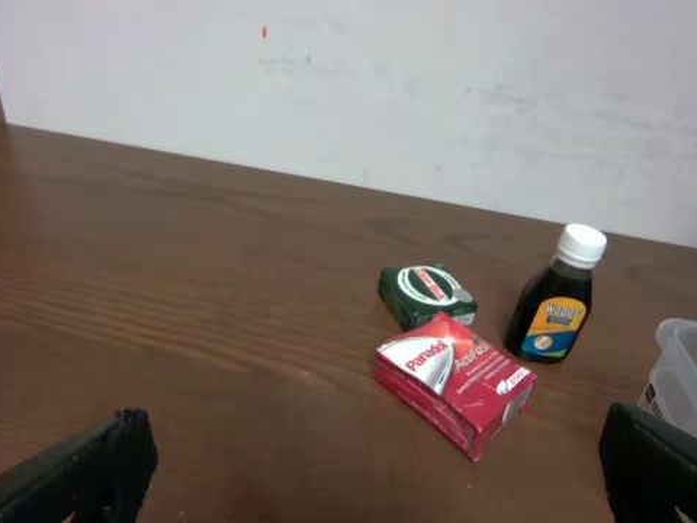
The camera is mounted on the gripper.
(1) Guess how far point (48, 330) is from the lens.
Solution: 0.338 meters
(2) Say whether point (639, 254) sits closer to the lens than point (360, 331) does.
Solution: No
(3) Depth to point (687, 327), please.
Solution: 0.257 meters
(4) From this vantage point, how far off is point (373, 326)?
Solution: 0.383 meters
